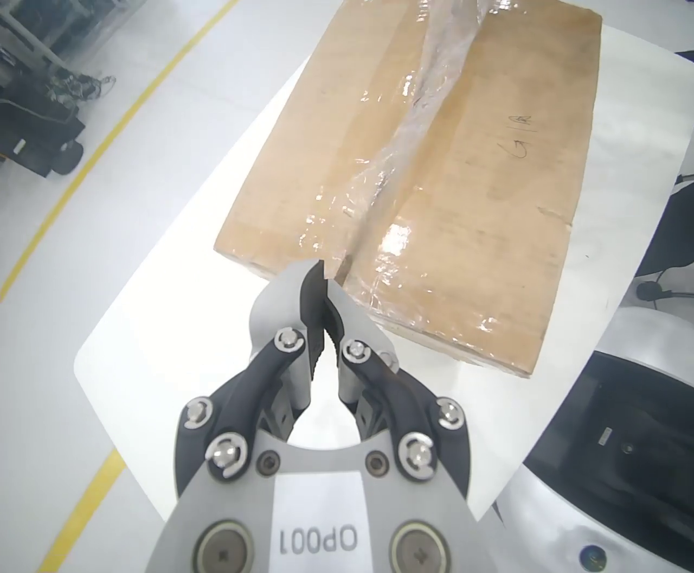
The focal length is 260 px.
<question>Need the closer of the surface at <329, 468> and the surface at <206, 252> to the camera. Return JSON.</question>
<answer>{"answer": "surface at <329, 468>"}</answer>
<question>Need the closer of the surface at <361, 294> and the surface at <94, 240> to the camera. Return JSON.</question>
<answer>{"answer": "surface at <361, 294>"}</answer>
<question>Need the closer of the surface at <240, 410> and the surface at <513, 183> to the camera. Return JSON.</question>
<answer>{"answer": "surface at <240, 410>"}</answer>
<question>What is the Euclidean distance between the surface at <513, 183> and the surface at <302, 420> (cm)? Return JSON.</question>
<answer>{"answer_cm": 32.2}</answer>
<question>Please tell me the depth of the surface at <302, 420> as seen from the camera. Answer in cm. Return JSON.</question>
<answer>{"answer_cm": 32.0}</answer>
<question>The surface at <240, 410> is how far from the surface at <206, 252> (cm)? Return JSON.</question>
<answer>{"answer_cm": 40.1}</answer>
